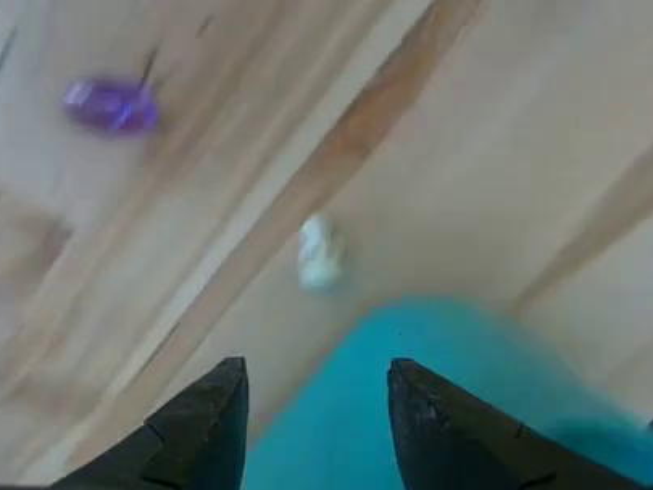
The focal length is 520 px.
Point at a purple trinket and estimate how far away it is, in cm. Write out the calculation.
Position in the image: (108, 103)
Edge pixels: (65, 106), (157, 106)
Apparent size = 157 - 65 = 92 px
Actual size: about 2.4 cm
Depth = focal length * actual size / apparent size = 520 * 2.4 / 92 = 13.6 cm
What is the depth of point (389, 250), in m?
0.181
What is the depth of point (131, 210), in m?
0.158
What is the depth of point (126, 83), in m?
0.139
